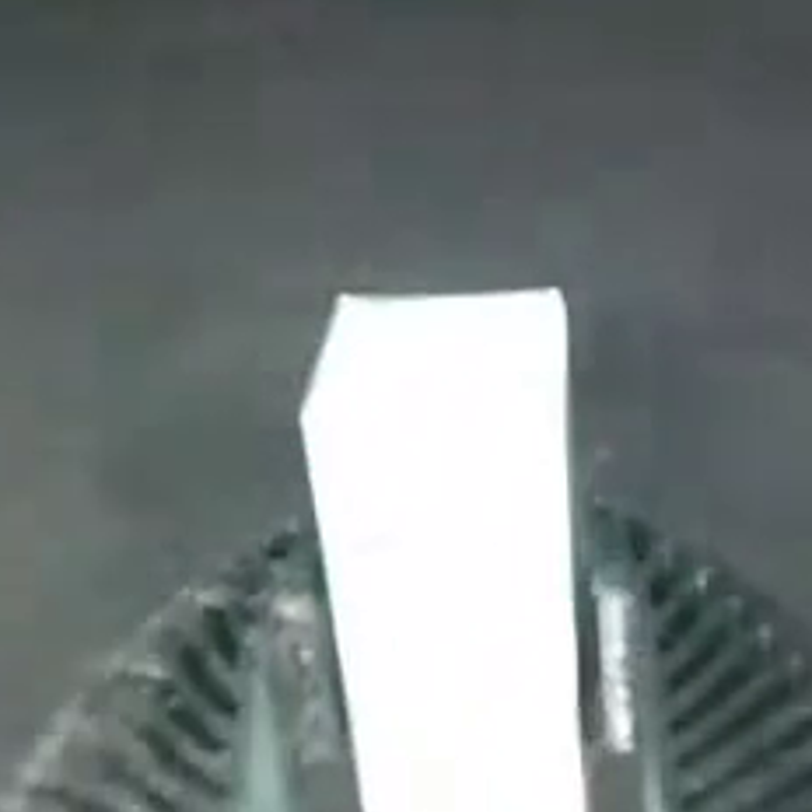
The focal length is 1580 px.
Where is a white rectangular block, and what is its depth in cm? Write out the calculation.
Location: (481, 624)
Opposite edges: (345, 682), (579, 671)
Span in the image = √((579 - 345)² + (682 - 671)²) = 234 px
Physical span ≈ 1.8 cm
Depth = focal length × physical span / span in the image = 1580 × 1.8 / 234 = 12.2 cm
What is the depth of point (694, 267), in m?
0.149
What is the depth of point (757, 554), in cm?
16.2
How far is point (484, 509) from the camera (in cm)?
11.8
